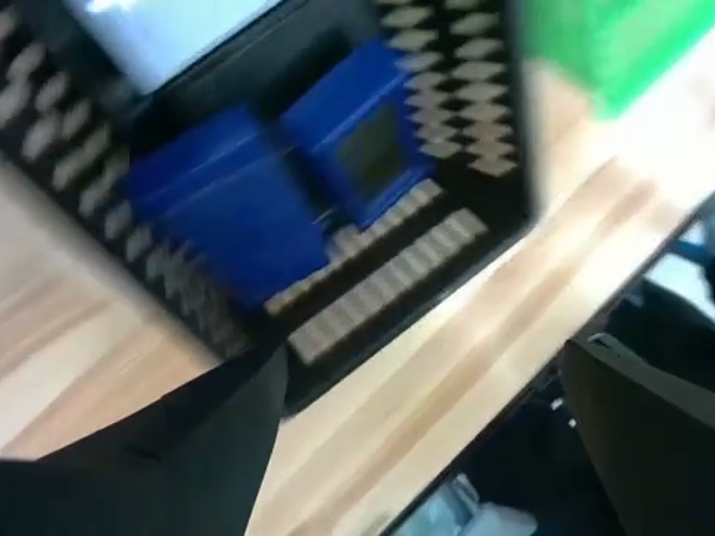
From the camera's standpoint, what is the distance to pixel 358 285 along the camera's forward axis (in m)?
0.160

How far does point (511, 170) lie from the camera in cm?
15.4

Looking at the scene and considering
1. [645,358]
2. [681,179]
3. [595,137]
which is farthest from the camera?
[645,358]

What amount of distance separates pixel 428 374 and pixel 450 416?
6.2cm

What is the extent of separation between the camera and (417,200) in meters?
0.169

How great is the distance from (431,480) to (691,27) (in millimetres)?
322

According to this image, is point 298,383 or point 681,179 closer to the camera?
point 298,383

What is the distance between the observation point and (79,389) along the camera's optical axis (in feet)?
0.554

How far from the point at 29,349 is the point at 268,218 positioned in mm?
87

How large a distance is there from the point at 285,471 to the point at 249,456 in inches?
7.39

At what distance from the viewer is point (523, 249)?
0.877ft

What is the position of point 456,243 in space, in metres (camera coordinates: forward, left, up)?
(0.158, -0.033, 0.008)

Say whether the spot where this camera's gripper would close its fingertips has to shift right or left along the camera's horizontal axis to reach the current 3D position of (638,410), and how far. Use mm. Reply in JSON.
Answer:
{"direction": "right", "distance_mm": 30}

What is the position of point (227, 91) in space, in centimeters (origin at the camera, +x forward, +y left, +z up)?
(13.4, 3.6, 4.8)

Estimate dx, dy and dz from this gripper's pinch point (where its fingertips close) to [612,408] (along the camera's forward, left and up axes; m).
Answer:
(-0.024, -0.030, -0.005)

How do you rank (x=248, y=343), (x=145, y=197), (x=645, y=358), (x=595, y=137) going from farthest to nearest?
(x=645, y=358), (x=595, y=137), (x=248, y=343), (x=145, y=197)

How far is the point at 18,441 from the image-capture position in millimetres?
167

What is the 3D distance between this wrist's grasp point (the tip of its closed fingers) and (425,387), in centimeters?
18.7

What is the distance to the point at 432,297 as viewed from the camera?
151 millimetres

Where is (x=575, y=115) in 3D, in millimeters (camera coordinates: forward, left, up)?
(232, -108, 75)

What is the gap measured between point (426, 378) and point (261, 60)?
20.4 cm

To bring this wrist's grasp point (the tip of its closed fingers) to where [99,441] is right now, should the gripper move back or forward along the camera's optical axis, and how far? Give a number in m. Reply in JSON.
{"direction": "back", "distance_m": 0.045}

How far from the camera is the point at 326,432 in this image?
25.7 cm

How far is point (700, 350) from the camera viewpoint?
0.655 meters

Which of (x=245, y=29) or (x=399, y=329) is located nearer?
(x=245, y=29)

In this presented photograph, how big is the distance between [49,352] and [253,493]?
0.345 feet

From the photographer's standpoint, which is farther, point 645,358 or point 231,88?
point 645,358
